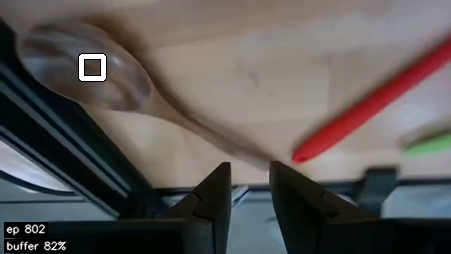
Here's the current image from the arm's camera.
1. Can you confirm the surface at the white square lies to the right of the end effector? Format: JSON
{"result": false}
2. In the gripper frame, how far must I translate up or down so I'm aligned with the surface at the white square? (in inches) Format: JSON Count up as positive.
{"up_in": 1.7}
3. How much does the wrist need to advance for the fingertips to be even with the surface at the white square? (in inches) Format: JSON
{"result_in": 1.8}
